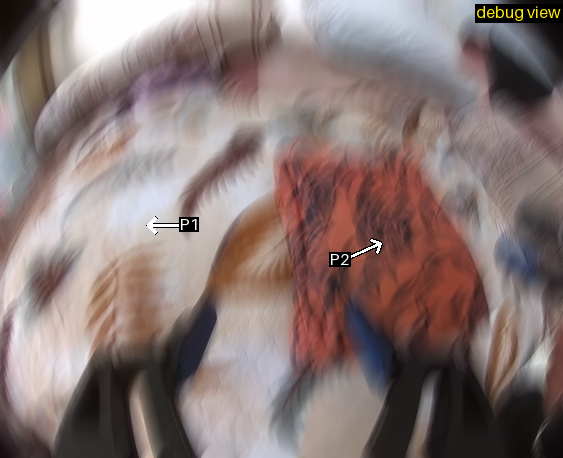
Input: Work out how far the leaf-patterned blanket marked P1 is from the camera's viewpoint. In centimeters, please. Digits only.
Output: 22.1
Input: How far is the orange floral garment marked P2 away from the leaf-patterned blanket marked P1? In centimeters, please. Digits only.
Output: 25.1
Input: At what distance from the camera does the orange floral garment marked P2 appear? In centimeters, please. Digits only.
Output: 18.2
